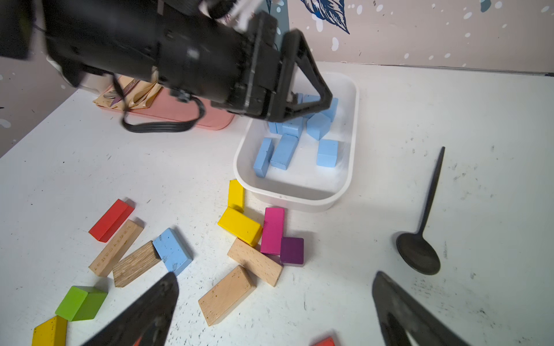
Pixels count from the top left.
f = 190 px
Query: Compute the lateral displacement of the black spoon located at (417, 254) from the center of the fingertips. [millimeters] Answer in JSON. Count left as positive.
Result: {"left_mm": -173}
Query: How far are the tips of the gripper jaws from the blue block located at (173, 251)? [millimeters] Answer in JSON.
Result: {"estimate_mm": 239}
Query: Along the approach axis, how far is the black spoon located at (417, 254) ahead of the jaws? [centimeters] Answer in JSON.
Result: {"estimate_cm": 10.9}
